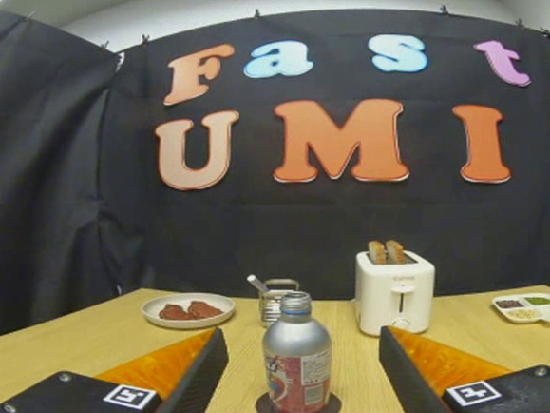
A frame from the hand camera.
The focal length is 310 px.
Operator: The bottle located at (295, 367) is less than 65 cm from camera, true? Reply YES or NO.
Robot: YES
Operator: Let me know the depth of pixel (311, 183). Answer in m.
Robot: The depth is 0.936 m.
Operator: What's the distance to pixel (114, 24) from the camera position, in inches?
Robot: I'd estimate 53.6 in.
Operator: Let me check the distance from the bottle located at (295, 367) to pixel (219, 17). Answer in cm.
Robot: Best guess: 148.0 cm.
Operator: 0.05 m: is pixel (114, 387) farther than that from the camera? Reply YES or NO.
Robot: YES
